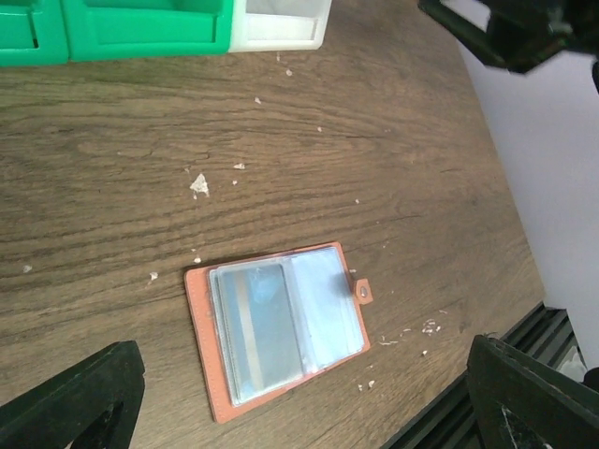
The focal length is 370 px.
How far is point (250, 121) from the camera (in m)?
0.330
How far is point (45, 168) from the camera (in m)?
0.219
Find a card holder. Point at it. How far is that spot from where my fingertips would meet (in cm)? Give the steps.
Where the fingertips would meet: pixel (305, 361), depth ≈ 9.5 cm
Card holder: pixel (277, 317), depth ≈ 28.2 cm
Forward = object depth − fingertip depth = 28.2 − 9.5 = 18.7 cm
Right of the fingertips ≈ -2.0 cm
Down from the fingertips ≈ 3.4 cm
Straight-line distance = √(forward² + right² + down²) = √(18.7² + (-2.0)² + 3.4²) = 19.1 cm
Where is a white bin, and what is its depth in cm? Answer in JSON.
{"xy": [267, 25], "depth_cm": 31.2}
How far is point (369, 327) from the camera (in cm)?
35.6
